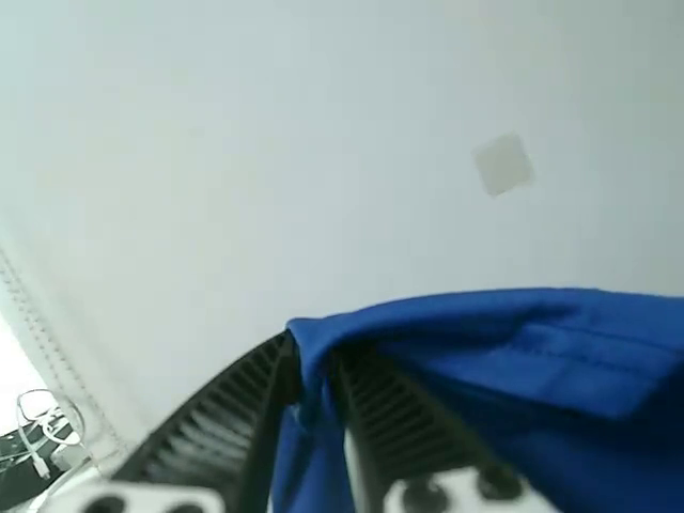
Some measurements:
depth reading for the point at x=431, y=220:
408 millimeters
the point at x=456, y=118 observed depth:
389 millimeters
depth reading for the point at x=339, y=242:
426 millimeters
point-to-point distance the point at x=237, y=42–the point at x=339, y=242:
188 millimeters
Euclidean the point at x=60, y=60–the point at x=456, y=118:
353 millimeters
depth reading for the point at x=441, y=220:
407 millimeters
